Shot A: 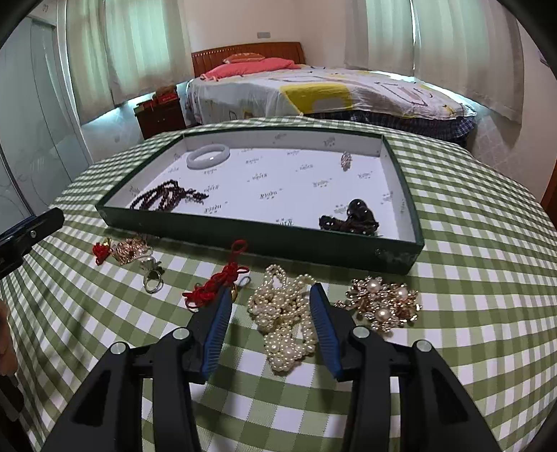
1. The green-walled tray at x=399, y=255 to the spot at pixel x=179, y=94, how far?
255.5 cm
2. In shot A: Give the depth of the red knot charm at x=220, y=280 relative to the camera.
13.8 cm
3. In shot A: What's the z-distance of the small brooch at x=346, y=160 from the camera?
27.0 cm
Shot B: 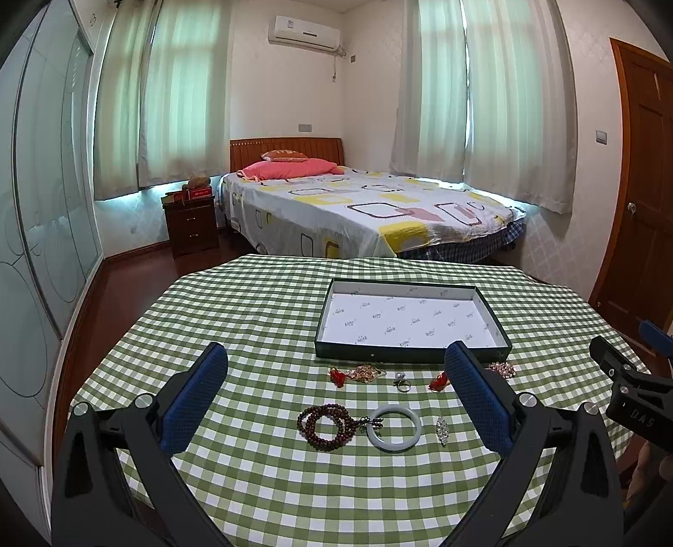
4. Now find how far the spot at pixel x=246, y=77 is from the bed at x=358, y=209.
225.0 cm
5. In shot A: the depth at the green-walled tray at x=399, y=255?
13.1 cm
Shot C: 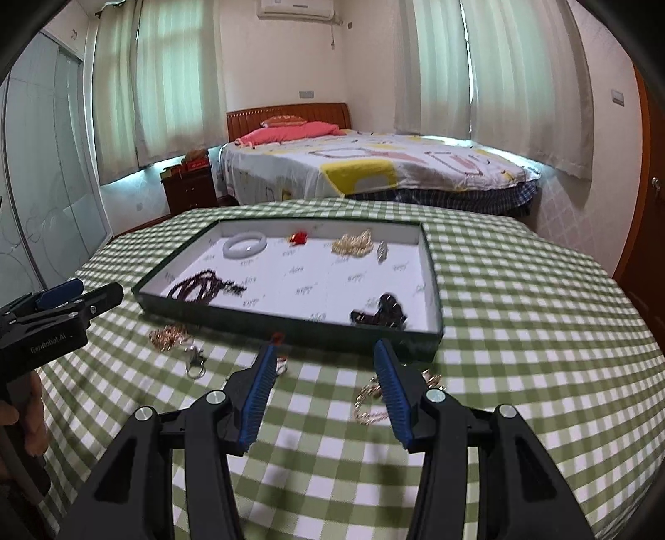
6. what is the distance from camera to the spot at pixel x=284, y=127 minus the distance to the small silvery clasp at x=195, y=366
173.3 cm
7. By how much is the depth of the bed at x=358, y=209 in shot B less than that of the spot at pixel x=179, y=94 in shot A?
87.8 cm
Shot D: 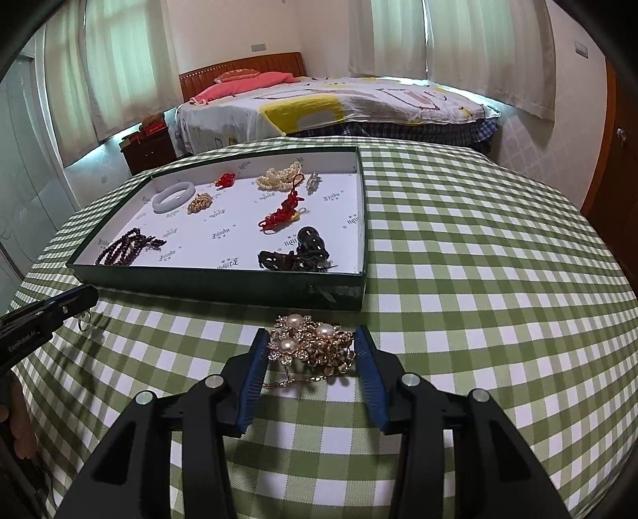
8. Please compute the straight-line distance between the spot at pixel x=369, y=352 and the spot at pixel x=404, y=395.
2.9 cm
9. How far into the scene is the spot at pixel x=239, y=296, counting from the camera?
15.7 cm
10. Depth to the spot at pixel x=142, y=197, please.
30.7 cm
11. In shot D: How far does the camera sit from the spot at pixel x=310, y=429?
10.6 cm
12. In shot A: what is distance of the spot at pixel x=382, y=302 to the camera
11.9 cm
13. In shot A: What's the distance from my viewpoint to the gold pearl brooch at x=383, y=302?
11.8 cm
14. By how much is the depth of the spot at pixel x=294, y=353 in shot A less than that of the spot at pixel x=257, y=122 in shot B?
221.5 cm
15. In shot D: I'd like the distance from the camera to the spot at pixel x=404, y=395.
7.1 cm
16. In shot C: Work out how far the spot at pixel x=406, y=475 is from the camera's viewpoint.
11.8 cm
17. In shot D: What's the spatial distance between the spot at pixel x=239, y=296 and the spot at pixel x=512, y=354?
18.8 cm
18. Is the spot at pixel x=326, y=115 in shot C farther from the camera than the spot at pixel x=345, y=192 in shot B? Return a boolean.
true
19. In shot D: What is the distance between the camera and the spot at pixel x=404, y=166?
30.0 cm
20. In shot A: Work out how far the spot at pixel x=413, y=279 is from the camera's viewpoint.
14.1 cm
